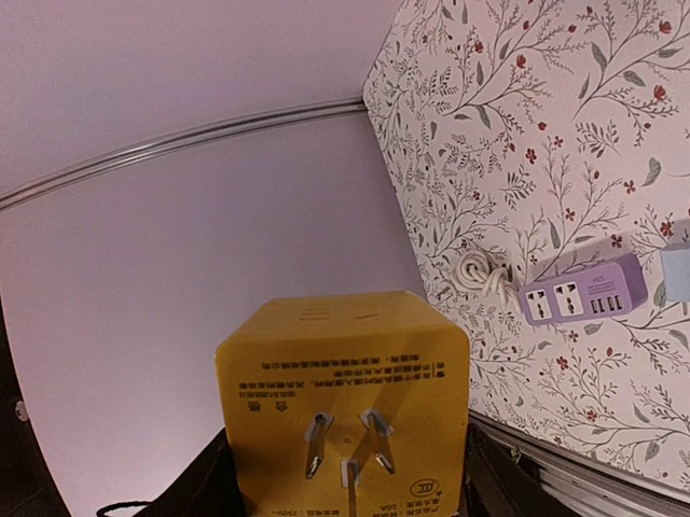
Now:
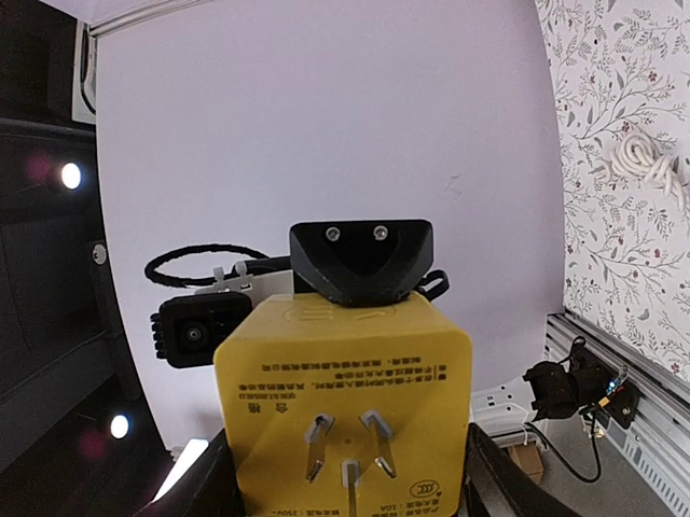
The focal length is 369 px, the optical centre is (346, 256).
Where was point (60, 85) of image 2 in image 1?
out of view
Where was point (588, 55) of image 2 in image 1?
[423, 181]
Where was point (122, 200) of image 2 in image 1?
[36, 375]
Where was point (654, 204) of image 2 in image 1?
[501, 308]
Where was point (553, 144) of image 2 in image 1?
[412, 264]
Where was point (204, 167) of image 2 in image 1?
[103, 341]
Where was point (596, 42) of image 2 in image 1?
[427, 168]
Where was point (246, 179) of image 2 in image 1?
[141, 350]
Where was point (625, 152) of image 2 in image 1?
[462, 273]
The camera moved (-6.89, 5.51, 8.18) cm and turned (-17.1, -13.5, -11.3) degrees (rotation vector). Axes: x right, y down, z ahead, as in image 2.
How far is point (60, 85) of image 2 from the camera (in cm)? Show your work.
Same point in image 1: out of view, so can't triangulate
Depth: about 172.8 cm
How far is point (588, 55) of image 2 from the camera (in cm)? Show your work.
Same point in image 1: (423, 181)
Lens distortion: too large to triangulate
Depth: about 42.8 cm
